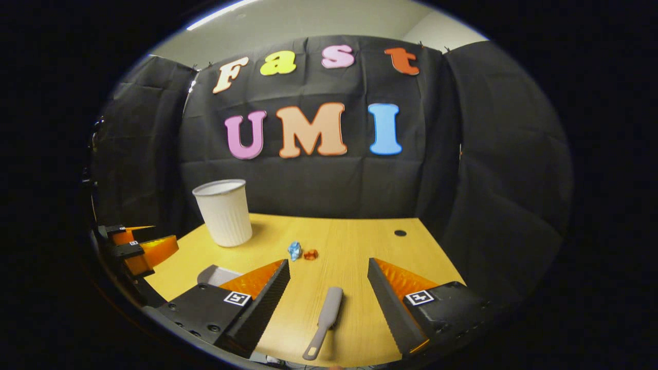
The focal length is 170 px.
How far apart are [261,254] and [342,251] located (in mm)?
301

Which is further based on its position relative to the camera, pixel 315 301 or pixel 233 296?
pixel 315 301

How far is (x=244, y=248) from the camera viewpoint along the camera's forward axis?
549 millimetres

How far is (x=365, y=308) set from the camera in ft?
1.01

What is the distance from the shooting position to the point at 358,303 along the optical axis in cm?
32.7

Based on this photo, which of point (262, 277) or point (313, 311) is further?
point (313, 311)

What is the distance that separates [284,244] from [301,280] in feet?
0.73

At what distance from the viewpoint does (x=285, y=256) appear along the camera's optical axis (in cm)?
53.0

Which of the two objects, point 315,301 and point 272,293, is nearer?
point 272,293

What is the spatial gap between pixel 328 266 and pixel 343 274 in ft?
0.21

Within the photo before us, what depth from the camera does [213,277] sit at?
1.144 feet

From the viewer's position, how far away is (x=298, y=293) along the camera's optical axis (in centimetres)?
36.5

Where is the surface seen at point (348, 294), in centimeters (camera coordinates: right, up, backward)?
(5.3, -32.6, -36.2)

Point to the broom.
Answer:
(324, 319)

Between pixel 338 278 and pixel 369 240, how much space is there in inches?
10.06

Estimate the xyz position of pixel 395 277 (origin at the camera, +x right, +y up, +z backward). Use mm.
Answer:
(53, -81, -109)

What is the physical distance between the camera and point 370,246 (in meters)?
0.59

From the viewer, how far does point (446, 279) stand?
348 millimetres
